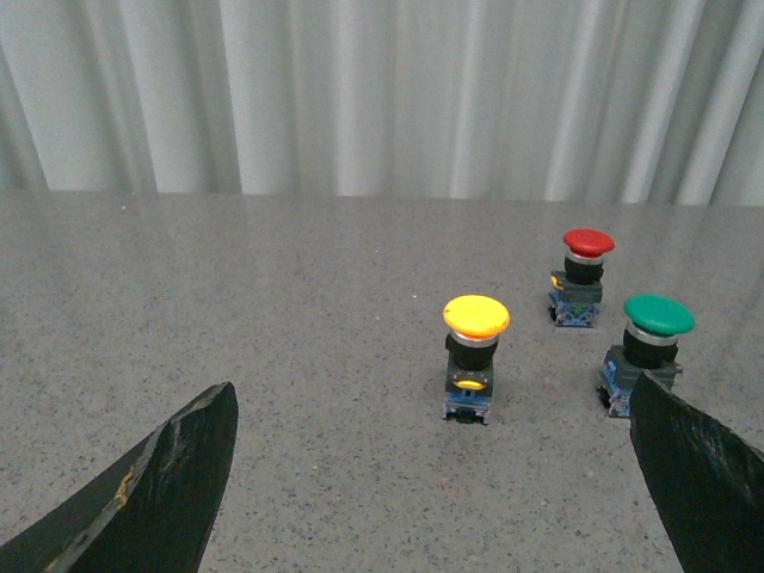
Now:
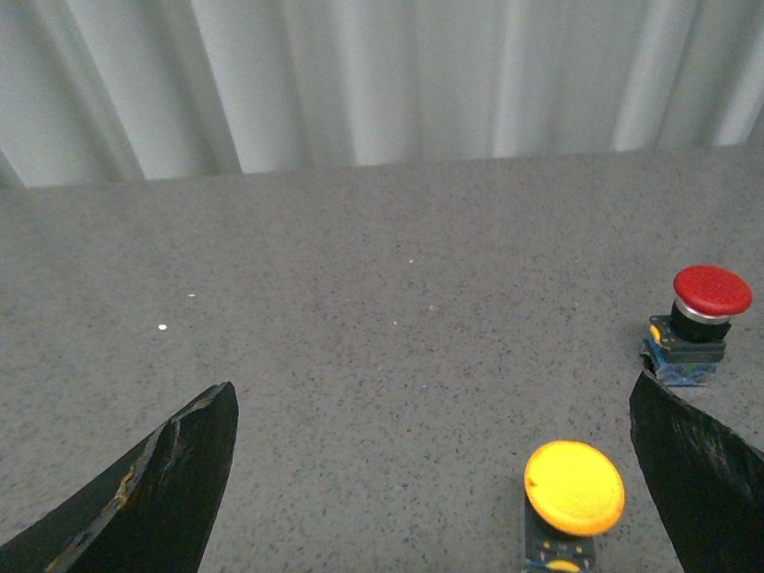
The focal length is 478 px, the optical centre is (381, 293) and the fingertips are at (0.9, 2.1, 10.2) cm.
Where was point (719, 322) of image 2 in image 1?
[595, 263]
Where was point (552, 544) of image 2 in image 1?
[462, 372]
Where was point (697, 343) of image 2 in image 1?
[582, 284]
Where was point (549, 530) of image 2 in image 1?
[461, 361]
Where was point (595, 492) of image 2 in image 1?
[490, 315]
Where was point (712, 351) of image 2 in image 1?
[593, 292]
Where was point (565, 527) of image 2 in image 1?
[469, 336]
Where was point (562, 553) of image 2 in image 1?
[469, 376]
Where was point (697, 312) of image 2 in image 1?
[580, 256]
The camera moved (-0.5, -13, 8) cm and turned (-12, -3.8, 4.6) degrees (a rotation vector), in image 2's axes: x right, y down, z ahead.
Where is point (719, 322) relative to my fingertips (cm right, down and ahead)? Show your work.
Match in image 1: (595, 263)
Lens distortion: small
With the camera's turn undone = (595, 263) rotated by (12, 3.8, -4.6) degrees = (637, 137)
Shift in y = 137 - 322 = -185 px
Pixels from centre = 137 - 293 = -156 px
Depth = (focal length * move down - pixels from centre * move ahead) / shift = (478 * (-13) - (-156) * 8) / (-185) = (-6214 - (-1248)) / (-185) = -4966 / (-185) = 26.8 cm
Right of the camera ≈ 19.2 cm
Down from the camera ≈ 1.7 cm
Offset = (right, down, depth) - fingertips = (19.2, 1.7, 26.8) - (0.9, 2.1, 10.2) = (18.3, -0.4, 16.6) cm
Between the fingers? no
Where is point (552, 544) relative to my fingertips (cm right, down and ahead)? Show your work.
Match in image 1: (462, 372)
Lens distortion: small
With the camera's turn undone = (462, 372) rotated by (12, 3.8, -4.6) degrees = (496, 264)
Shift in y = 264 - 544 = -280 px
Pixels from centre = 264 - 293 = -29 px
Depth = (focal length * move down - pixels from centre * move ahead) / shift = (478 * (-13) - (-29) * 8) / (-280) = (-6214 - (-232)) / (-280) = -5982 / (-280) = 21.4 cm
Right of the camera ≈ 7.7 cm
Down from the camera ≈ 11.4 cm
Offset = (right, down, depth) - fingertips = (7.7, 11.4, 21.4) - (0.9, 2.1, 10.2) = (6.8, 9.3, 11.2) cm
Between the fingers? no
